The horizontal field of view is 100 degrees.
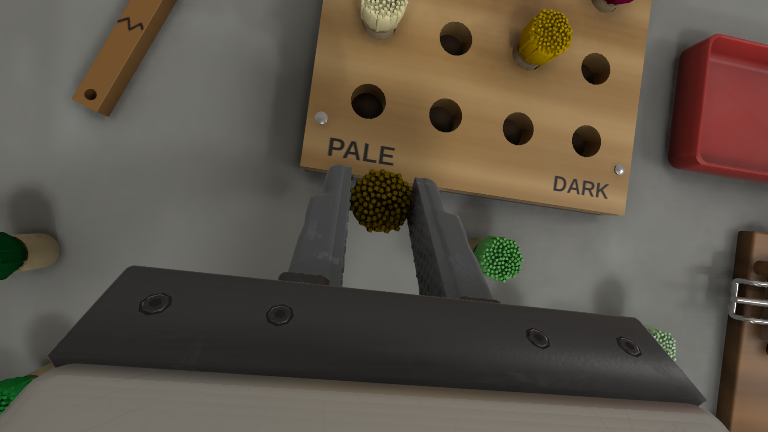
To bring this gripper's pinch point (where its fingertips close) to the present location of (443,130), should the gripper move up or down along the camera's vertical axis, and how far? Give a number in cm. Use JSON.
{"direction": "up", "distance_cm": 4.9}

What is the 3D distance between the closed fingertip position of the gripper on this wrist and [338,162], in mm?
63

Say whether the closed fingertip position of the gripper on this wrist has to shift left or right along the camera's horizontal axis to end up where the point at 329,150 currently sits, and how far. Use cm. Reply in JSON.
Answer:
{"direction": "left", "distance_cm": 3.3}

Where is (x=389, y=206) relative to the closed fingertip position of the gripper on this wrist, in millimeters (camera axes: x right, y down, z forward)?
(4, 8, -16)

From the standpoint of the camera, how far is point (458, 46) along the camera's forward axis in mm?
232

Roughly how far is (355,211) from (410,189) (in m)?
0.026

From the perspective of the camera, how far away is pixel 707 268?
0.881 ft

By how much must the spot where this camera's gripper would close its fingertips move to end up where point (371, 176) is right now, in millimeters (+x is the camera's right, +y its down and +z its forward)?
(-4, -5, -15)

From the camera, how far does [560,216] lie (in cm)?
25.1

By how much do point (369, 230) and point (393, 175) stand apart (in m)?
0.026

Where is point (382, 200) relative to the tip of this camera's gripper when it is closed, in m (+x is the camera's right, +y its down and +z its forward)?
(0.001, 0.005, -0.014)

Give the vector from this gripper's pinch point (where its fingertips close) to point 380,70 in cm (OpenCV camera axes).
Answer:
(0.0, -8.2, 5.6)

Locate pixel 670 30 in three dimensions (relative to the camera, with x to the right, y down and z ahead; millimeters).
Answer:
(234, -152, 263)

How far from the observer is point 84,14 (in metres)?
0.208

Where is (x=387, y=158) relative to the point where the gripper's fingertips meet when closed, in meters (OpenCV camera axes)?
(0.004, -0.025, 0.057)

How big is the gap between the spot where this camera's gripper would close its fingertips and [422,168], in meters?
0.069

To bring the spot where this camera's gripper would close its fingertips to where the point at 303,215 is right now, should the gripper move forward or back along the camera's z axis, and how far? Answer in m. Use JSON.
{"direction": "forward", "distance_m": 0.074}

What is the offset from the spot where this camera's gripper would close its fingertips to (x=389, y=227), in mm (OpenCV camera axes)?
(4, 17, -13)

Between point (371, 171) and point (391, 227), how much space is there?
2.5 centimetres

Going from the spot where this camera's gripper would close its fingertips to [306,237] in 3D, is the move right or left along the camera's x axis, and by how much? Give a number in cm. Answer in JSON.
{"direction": "left", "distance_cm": 2.2}
